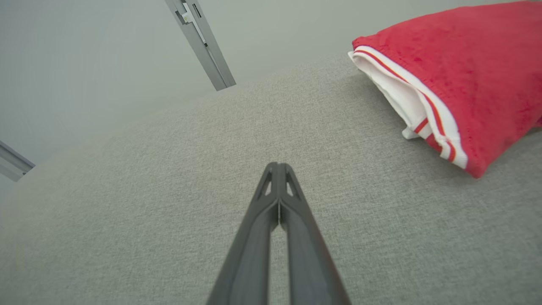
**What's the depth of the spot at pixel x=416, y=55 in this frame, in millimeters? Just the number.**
186

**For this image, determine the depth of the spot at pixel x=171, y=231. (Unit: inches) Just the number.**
7.5

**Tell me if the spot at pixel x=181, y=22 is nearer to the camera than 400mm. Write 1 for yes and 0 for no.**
0

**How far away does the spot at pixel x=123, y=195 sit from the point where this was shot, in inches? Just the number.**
10.0

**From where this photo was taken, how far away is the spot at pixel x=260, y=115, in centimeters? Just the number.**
27.4

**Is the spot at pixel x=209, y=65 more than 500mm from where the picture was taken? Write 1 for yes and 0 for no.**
1

